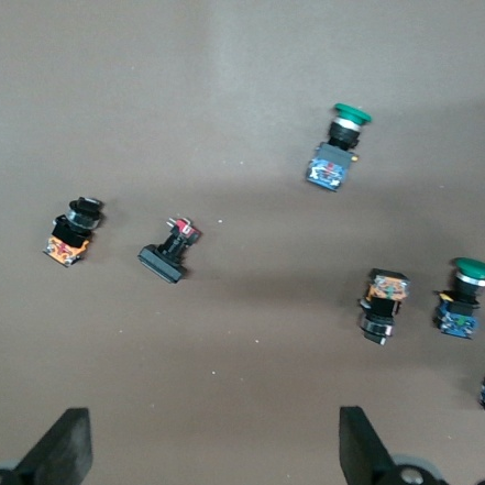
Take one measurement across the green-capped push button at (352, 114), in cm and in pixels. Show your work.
Real span ≈ 3.5 cm
Endpoints: (334, 107), (369, 121)
Apparent span = √((369 − 334)² + (121 − 107)²) = 38 px
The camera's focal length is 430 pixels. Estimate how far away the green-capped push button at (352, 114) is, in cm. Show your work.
Depth = focal length × real span / apparent span = 430 × 3.5 / 38 = 39.6 cm
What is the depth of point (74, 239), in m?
0.457
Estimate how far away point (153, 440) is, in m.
0.548
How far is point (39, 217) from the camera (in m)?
0.484
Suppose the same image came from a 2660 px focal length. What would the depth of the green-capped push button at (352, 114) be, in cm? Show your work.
Depth = focal length × real span / apparent span = 2660 × 3.5 / 38 = 245.0 cm
